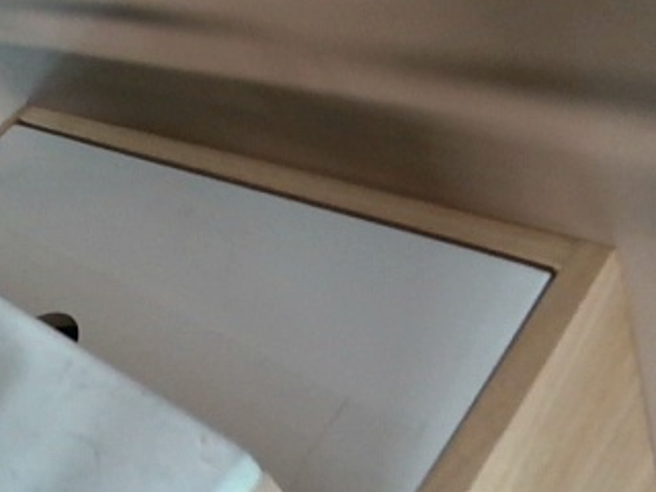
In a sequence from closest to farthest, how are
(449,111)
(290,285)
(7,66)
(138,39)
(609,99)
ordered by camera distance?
(609,99) < (449,111) < (290,285) < (138,39) < (7,66)

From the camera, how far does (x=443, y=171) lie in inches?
9.71

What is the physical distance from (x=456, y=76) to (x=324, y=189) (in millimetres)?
93

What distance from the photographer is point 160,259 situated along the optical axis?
0.30 m

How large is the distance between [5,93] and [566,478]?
0.36 meters

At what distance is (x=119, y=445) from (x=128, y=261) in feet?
0.50

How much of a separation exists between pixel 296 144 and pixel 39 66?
0.17 metres

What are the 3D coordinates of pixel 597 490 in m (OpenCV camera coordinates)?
(0.089, 0.081, 0.270)

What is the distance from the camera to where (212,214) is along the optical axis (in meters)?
0.31

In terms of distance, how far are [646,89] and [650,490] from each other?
7.80 inches

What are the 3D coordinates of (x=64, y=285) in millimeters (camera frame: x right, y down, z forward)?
(-105, 16, 311)

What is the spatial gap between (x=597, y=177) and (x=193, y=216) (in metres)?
0.16

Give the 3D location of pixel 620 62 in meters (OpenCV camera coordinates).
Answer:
(0.063, -0.040, 0.175)

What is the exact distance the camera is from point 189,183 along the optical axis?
0.33 metres

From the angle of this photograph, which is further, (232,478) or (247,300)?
(247,300)

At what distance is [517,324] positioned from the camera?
0.22 m

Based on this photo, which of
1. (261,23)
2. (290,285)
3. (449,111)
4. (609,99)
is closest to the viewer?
(609,99)

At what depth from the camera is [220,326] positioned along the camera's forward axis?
0.870ft

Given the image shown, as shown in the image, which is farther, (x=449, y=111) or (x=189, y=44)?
(x=189, y=44)

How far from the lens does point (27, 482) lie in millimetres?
164

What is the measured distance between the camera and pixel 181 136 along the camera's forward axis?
13.59 inches

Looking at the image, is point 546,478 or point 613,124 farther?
point 546,478

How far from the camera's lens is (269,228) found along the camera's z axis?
0.952ft
